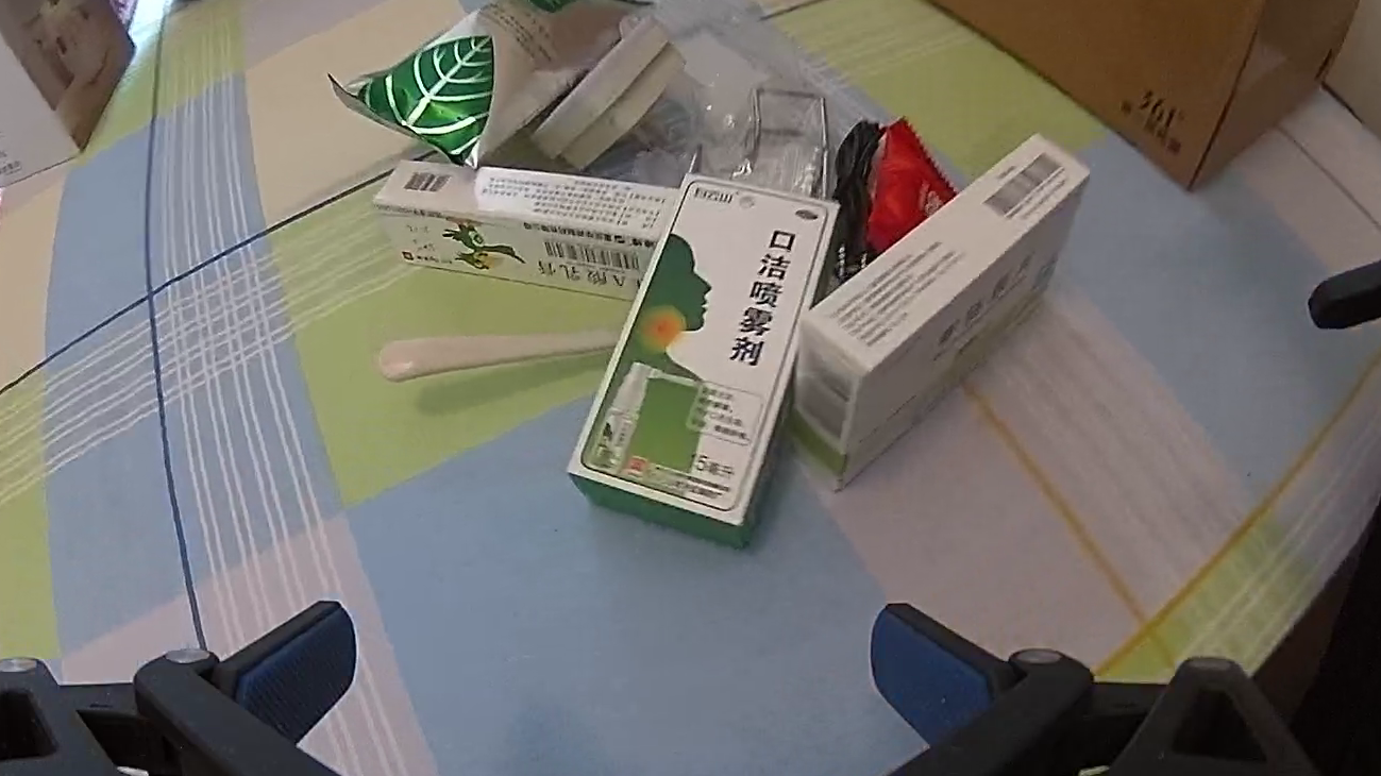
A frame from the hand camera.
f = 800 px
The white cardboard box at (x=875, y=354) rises 7.2 centimetres from the work surface.
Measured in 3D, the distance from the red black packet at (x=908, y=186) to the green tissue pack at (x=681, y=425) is 13.2 centimetres.
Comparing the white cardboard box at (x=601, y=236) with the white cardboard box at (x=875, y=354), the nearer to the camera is the white cardboard box at (x=875, y=354).
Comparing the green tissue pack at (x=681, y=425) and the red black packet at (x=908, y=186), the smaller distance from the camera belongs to the green tissue pack.
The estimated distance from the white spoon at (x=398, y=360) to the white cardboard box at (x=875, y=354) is 16.1 centimetres.
